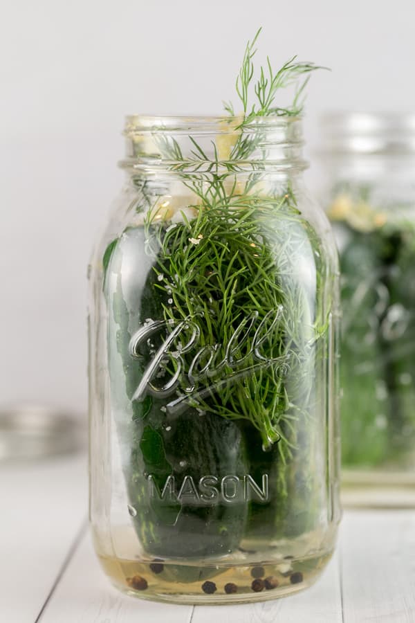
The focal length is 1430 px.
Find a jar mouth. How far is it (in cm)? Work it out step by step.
Pixel: (214, 143)
Opposite edges: (126, 142), (302, 143)
Span in pixels = √((302 − 126)² + (143 − 142)²) = 176 px
Real span ≈ 6.5 cm
Distance = focal length × real span ÷ span in pixels = 1430 × 6.5 ÷ 176 = 52.8 cm
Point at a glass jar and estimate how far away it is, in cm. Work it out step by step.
Pixel: (214, 365)
Opposite edges: (214, 120), (214, 601)
Span in pixels = 601 − 120 = 481 px
Real span ≈ 17.7 cm
Distance = focal length × real span ÷ span in pixels = 1430 × 17.7 ÷ 481 = 52.6 cm
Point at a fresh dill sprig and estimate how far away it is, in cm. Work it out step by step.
Pixel: (241, 260)
Opposite edges: (248, 42), (265, 444)
Span in pixels = √((265 − 248)² + (444 − 42)²) = 402 px
Real span ≈ 14.6 cm
Distance = focal length × real span ÷ span in pixels = 1430 × 14.6 ÷ 402 = 51.9 cm
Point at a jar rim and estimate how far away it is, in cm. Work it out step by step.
Pixel: (203, 123)
Opposite edges: (124, 124), (301, 120)
Span in pixels = √((301 − 124)² + (124 − 120)²) = 177 px
Real span ≈ 6.5 cm
Distance = focal length × real span ÷ span in pixels = 1430 × 6.5 ÷ 177 = 52.5 cm
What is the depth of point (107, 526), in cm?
54.9
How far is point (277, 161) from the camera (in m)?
0.54
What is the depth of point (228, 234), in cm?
51.5
